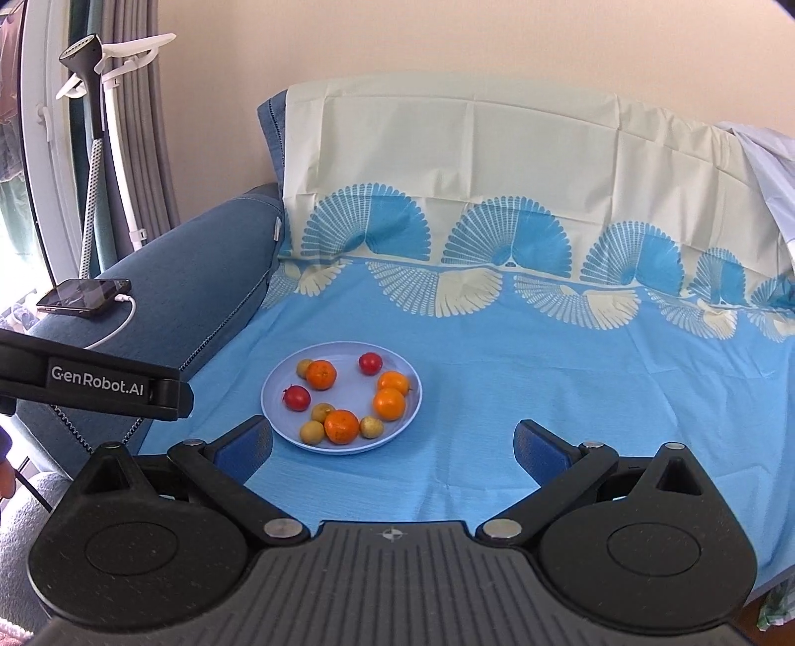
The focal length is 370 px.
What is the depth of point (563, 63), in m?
0.597
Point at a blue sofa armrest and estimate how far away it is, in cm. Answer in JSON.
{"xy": [199, 281], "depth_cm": 48.4}
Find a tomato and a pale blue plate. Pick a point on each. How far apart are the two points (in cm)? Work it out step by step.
Tomato: pixel (371, 362), depth ≈ 47.3 cm
Pale blue plate: pixel (352, 393), depth ≈ 45.0 cm
Difference in the image plane ≈ 4.4 cm
Depth difference = 47.3 - 45.0 = 2.3 cm
Total distance = √(difference in the image plane² + depth difference²) = √(4.4² + 2.3²) = 5.0 cm
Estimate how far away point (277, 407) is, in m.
0.421
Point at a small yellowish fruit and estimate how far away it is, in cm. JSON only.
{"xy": [371, 427], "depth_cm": 38.6}
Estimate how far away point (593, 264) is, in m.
0.673
